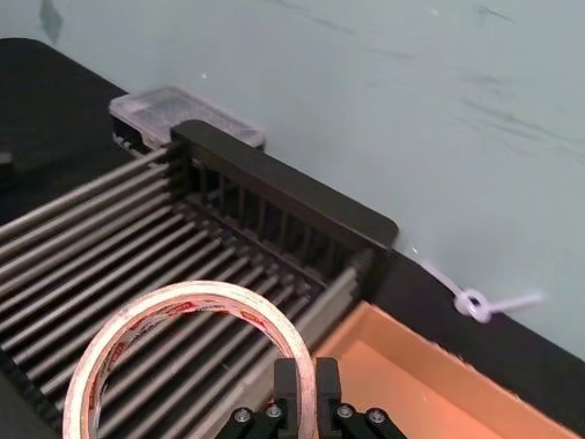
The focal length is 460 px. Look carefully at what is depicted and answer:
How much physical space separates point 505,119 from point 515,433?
211mm

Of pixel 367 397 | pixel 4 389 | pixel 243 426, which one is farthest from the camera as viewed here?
pixel 367 397

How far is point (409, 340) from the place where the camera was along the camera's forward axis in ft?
1.037

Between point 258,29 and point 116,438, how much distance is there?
1.180ft

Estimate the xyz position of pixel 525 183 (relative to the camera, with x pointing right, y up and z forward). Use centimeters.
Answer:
(16.7, 2.6, 32.6)

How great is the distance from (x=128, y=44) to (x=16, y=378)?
44.8 centimetres

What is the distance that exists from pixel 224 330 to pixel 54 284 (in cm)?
14.2

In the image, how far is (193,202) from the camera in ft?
1.397

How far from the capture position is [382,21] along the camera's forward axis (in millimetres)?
347

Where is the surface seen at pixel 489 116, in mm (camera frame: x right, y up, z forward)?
(139, 73, 323)

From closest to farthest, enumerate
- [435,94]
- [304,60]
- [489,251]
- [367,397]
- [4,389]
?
[4,389] → [367,397] → [435,94] → [489,251] → [304,60]

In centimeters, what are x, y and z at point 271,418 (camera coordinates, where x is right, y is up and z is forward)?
(-0.7, -6.6, 14.8)

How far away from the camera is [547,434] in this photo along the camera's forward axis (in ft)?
0.910

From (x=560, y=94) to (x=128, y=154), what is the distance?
0.419 m

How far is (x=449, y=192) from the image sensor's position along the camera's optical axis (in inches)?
14.58

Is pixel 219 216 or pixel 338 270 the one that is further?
pixel 219 216

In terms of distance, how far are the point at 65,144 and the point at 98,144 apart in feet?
0.119

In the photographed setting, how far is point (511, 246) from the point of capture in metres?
0.354

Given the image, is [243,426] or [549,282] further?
[549,282]

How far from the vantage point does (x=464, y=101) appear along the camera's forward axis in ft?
1.086

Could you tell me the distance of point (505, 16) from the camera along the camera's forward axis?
0.290 meters

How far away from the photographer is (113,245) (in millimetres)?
387
